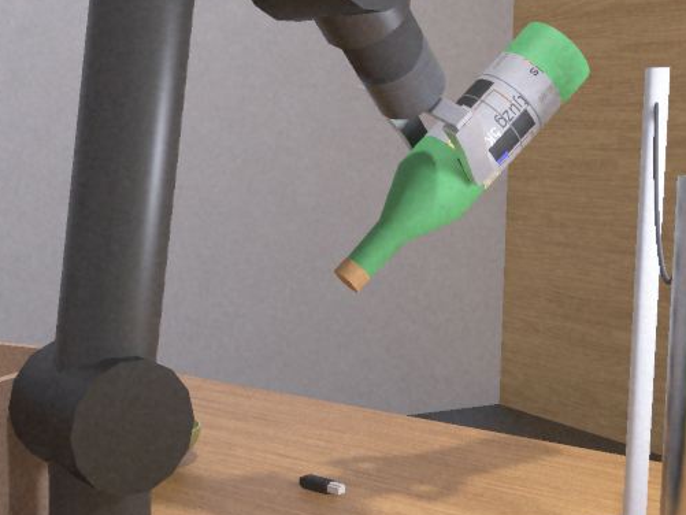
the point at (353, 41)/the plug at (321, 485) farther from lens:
The plug at (321, 485).
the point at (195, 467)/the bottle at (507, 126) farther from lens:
The point at (195, 467).
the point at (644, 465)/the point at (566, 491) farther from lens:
The point at (566, 491).
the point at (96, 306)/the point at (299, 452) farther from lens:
The point at (299, 452).
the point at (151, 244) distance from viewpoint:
85.6 cm.
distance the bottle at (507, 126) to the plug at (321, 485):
40.7 cm.
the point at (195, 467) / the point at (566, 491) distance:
39.8 cm.
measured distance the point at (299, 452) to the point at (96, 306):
54.5 cm.
